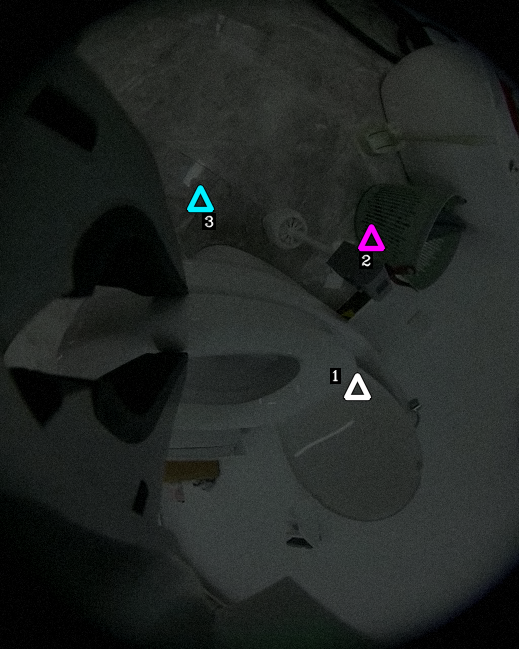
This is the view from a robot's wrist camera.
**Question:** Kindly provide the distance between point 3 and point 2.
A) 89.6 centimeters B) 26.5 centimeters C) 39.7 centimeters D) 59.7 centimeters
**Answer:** D)

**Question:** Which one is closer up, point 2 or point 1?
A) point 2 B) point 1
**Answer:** B)

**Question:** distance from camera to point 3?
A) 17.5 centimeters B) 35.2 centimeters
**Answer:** B)

